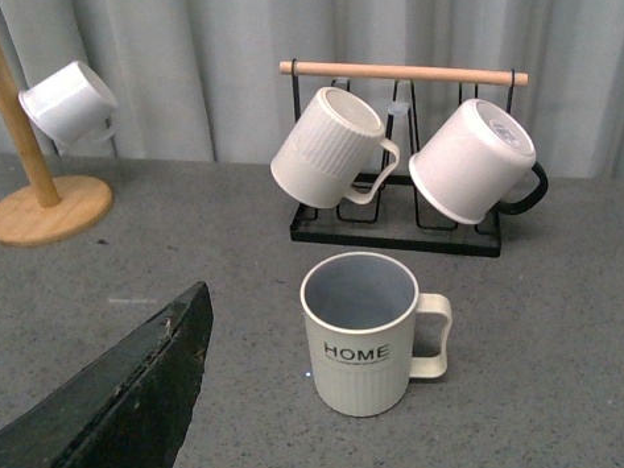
After mirroring the image left-to-right, would the cup at (363, 299) sit to the left or right of the smooth white mug at (480, 152)? Answer in JSON. Answer: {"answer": "right"}
Suppose a caption reads 'the smooth white mug at (480, 152) appears on the right side of the cup at (363, 299)'. Is the caption in error? Answer in JSON. Answer: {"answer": "no"}
